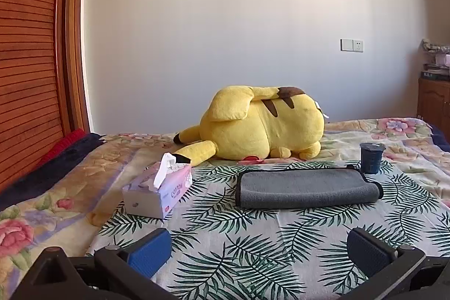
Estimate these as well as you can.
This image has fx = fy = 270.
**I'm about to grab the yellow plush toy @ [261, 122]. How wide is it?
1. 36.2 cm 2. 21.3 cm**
2. 21.3 cm

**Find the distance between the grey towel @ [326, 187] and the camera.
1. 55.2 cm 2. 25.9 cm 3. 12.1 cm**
1. 55.2 cm

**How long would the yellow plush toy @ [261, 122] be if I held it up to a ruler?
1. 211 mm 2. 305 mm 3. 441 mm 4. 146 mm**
3. 441 mm

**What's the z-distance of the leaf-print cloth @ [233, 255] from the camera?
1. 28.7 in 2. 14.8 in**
2. 14.8 in

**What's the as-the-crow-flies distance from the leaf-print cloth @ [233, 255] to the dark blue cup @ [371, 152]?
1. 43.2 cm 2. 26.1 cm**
1. 43.2 cm

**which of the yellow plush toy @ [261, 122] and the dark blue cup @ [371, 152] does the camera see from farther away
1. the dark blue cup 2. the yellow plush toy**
2. the yellow plush toy

